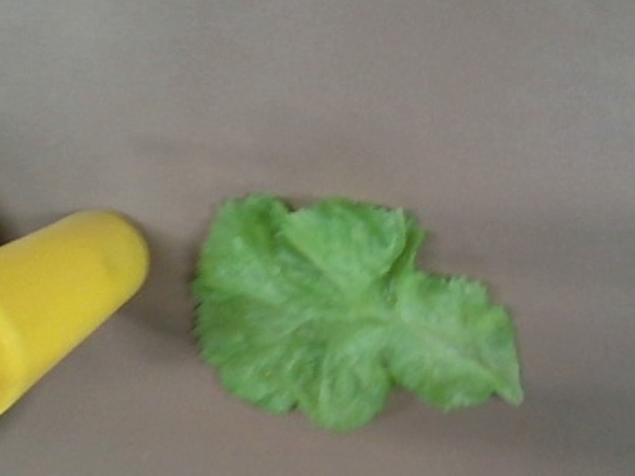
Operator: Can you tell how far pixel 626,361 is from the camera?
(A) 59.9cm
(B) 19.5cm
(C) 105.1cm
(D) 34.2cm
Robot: (D) 34.2cm
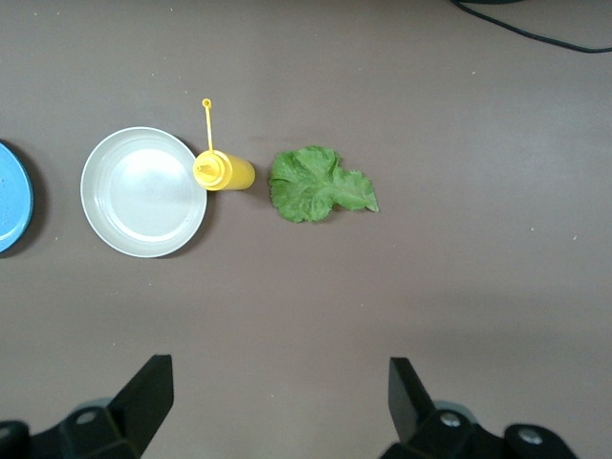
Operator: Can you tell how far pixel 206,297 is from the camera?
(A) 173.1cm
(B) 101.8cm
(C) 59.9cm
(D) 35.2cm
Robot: (C) 59.9cm
